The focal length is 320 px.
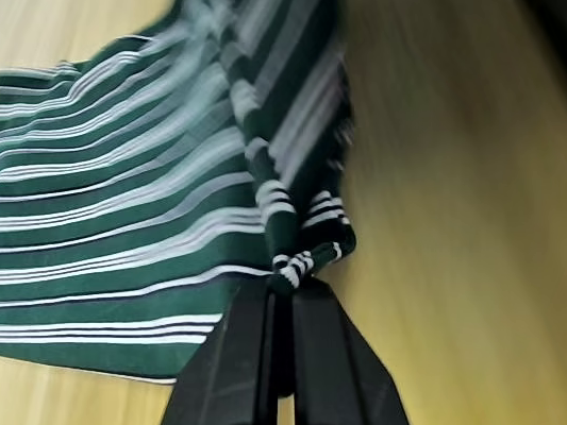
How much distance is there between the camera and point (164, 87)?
0.737 ft

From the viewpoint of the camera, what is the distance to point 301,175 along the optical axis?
0.455ft

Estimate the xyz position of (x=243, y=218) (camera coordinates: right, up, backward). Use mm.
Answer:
(-17, -3, -135)

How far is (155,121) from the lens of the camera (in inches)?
8.20

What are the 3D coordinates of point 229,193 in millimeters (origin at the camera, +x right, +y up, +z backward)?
(-25, 8, -149)

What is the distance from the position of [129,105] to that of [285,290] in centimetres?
20.7

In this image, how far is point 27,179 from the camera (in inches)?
9.43

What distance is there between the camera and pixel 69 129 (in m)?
0.252

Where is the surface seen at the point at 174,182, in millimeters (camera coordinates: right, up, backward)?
(-57, 16, -169)

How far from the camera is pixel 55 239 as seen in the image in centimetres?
20.1

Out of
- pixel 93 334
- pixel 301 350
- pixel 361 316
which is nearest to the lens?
pixel 301 350

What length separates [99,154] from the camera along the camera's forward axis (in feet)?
0.728

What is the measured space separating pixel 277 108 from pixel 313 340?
11.8 centimetres

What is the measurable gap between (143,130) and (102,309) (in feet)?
0.377

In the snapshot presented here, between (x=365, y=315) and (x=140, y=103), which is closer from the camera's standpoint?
(x=365, y=315)

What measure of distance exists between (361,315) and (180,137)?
0.454ft

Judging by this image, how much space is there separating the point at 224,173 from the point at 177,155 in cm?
4.0

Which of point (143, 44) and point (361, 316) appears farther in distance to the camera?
point (143, 44)

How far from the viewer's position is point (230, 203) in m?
0.145

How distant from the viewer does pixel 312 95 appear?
15.8 centimetres

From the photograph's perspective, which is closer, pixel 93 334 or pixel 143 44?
pixel 93 334

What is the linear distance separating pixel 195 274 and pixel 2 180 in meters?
0.219

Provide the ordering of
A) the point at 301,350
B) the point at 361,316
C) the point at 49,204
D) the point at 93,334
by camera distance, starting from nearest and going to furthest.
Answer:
the point at 301,350 → the point at 361,316 → the point at 93,334 → the point at 49,204
